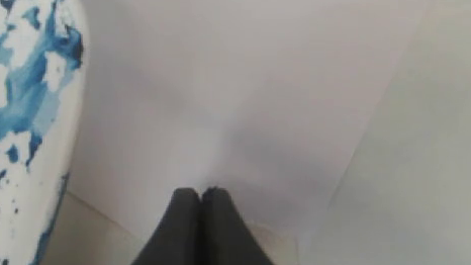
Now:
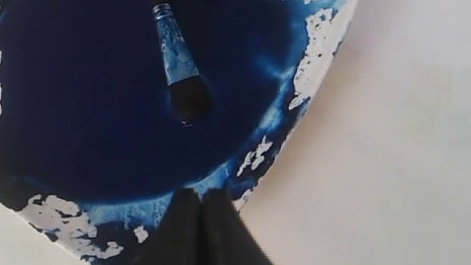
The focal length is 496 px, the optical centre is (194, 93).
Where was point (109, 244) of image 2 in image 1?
out of view
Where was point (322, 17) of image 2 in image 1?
[13, 154]
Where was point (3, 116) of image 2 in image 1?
out of view
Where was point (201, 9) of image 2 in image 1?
out of view
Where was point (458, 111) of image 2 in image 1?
out of view
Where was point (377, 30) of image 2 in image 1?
[143, 155]
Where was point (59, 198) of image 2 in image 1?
out of view
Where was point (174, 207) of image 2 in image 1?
on the gripper
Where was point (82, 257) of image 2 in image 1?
out of view
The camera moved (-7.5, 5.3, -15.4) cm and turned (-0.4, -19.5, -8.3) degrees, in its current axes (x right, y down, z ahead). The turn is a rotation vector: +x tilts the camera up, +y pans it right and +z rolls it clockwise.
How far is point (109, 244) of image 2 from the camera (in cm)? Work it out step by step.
Match in image 1: out of view, so can't triangulate
Estimated depth ≈ 25.6 cm
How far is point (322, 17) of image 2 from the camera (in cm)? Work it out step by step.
Match in image 1: (13, 154)
Lens distortion: small
Without the rotation = (13, 154) rotated by (0.4, 19.5, 8.3) degrees = (183, 133)
Shift in x = 183 - 322 = -139 px
Pixels from centre = 183 - 194 = -11 px
Depth = (focal length * move right - pixels from centre * move ahead) / shift = (496 * (-7.5) - (-11) * (-15.4)) / (-139) = (-3720 - 169.4) / (-139) = -3889.4 / (-139) = 28.0 cm
